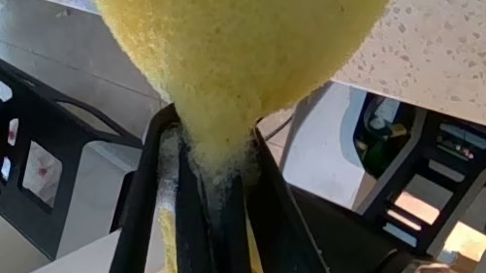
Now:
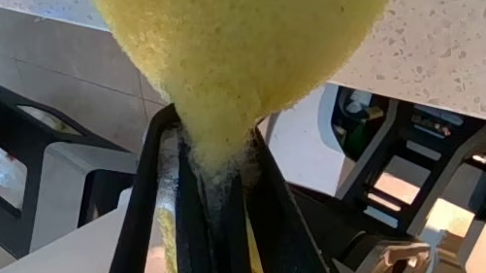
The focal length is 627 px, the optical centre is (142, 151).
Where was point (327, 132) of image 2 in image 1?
[348, 146]
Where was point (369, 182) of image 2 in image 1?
[390, 199]
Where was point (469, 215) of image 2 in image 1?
[485, 238]
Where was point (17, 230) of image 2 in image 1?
[48, 226]
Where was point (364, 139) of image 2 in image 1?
[386, 156]
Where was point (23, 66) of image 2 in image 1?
[41, 60]
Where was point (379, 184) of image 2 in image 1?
[400, 202]
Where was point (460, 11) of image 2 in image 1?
out of view
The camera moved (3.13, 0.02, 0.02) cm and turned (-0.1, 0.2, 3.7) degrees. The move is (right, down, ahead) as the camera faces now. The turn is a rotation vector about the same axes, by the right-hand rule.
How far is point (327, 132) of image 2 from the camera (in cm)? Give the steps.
Same point in image 1: (348, 146)
Lens distortion: small
Corrected for the turn = (348, 146) rotated by (0.1, -0.2, -3.7) degrees = (345, 132)
Disparity in x = 345 - 327 = 18 px
Pixels from centre = 345 - 142 = 203 px
Depth = (focal length · move right - pixels from centre · move ahead) / disparity = (627 · 3.13 - 203 · 0.02) / 18 = (1962.51 - 4.06) / 18 = 1958.45 / 18 = 108.8 cm
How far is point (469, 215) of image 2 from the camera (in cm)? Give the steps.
Same point in image 1: (485, 238)
Lens distortion: small
Corrected for the turn = (485, 238) rotated by (0.1, -0.2, -3.7) degrees = (487, 215)
Disparity in x = 487 - 469 = 18 px
Pixels from centre = 487 - 142 = 345 px
Depth = (focal length · move right - pixels from centre · move ahead) / disparity = (627 · 3.13 - 345 · 0.02) / 18 = (1962.51 - 6.9) / 18 = 1955.61 / 18 = 108.6 cm
